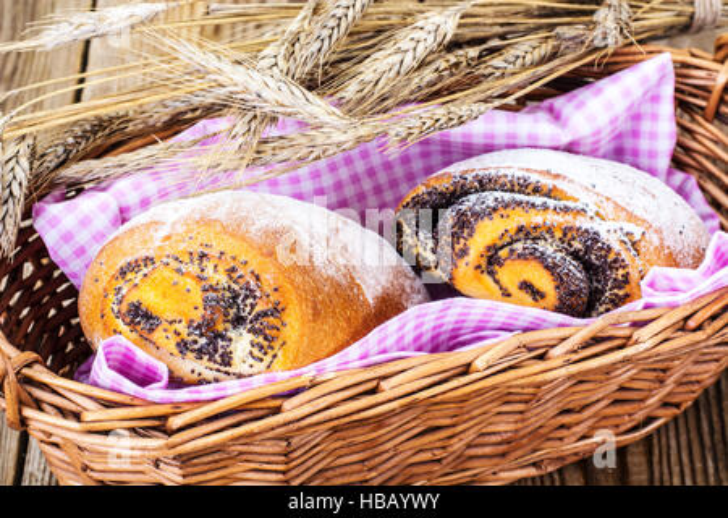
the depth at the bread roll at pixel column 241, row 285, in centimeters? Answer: 42.3
